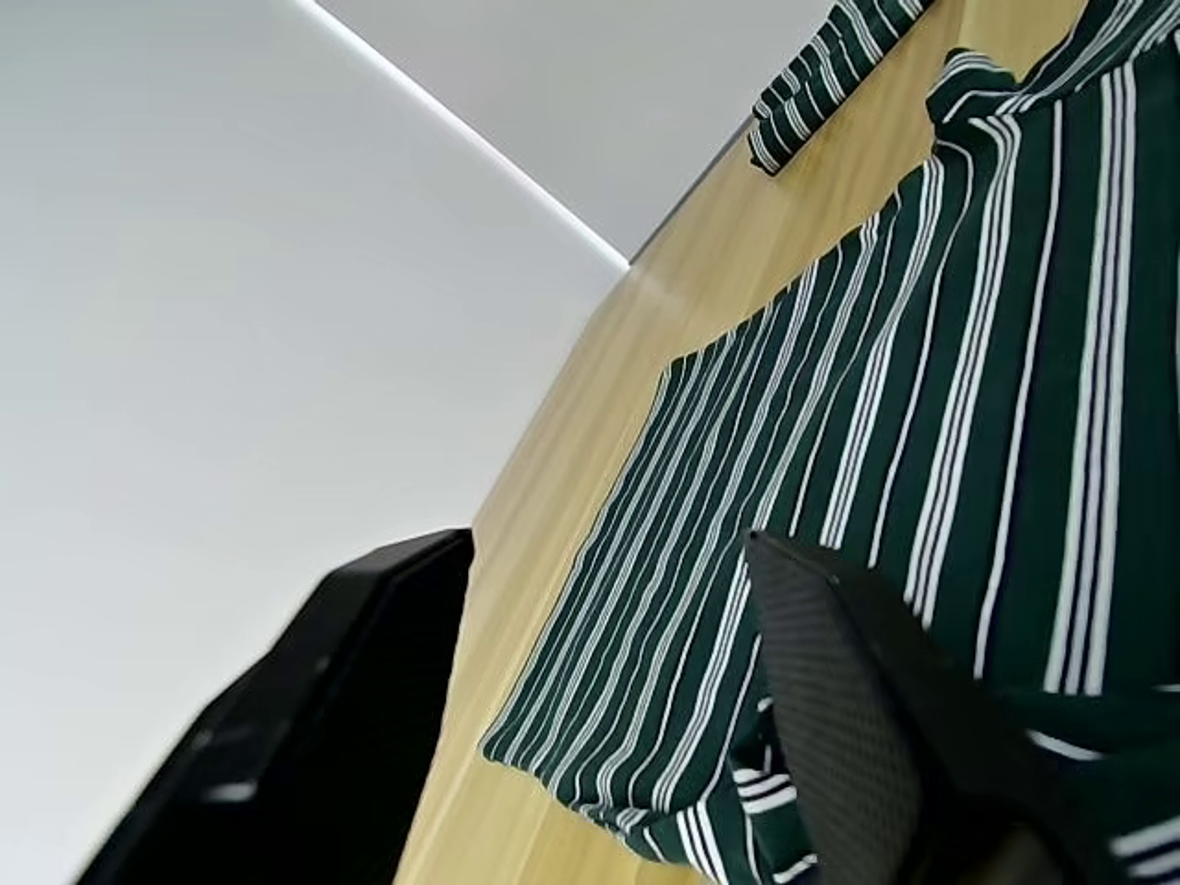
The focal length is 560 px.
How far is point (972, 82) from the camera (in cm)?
24.0
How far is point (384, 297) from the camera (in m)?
0.74
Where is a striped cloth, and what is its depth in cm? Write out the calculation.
Position in the image: (861, 28)
Edge pixels: (805, 48), (852, 91)
Size in the image = √((852 − 805)² + (91 − 48)²) = 64 px
Actual size ≈ 5.0 cm
Depth = focal length × actual size ÷ size in the image = 560 × 5.0 ÷ 64 = 43.8 cm
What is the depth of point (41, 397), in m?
0.55
